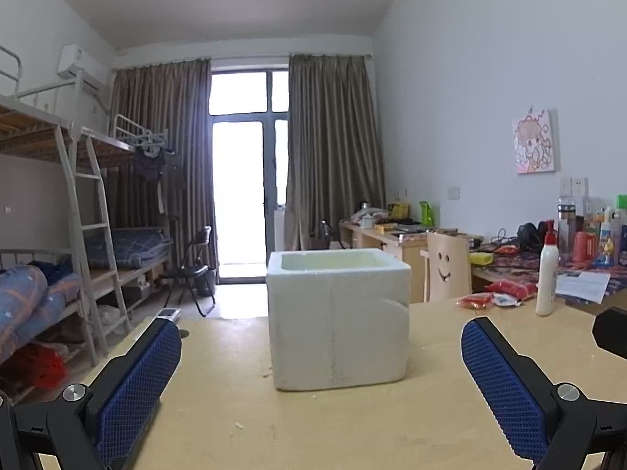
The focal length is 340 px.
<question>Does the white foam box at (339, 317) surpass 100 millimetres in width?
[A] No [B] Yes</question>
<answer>B</answer>
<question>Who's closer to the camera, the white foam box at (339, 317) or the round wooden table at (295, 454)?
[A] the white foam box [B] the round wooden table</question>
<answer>B</answer>
